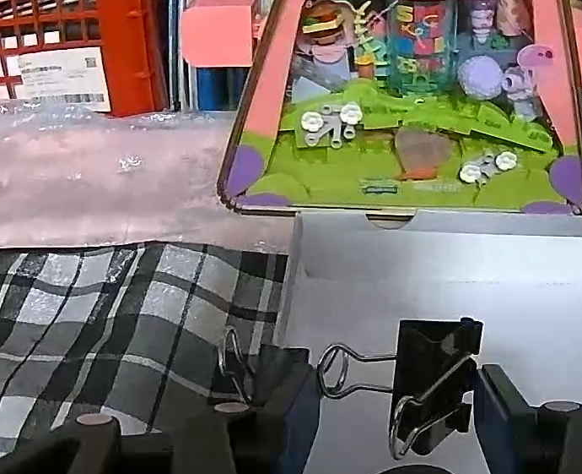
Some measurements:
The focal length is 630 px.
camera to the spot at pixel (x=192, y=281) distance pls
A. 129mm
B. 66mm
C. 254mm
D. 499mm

C.

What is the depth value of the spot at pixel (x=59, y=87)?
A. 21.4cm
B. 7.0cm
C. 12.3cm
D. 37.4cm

D.

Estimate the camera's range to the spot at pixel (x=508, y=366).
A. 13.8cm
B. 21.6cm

B.

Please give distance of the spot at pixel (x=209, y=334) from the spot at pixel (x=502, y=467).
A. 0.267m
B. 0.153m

B.

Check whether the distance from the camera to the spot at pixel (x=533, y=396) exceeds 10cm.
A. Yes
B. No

A.

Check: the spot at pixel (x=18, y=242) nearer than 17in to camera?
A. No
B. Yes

B.

